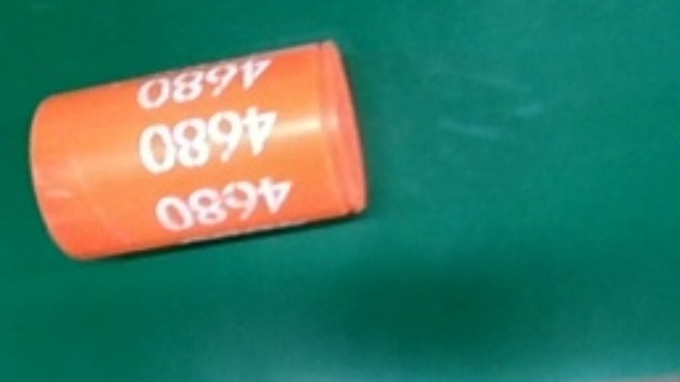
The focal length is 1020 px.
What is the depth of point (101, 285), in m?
0.301
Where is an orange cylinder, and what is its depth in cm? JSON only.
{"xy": [233, 146], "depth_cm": 26.1}
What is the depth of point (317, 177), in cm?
26.1
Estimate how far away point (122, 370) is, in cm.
30.2
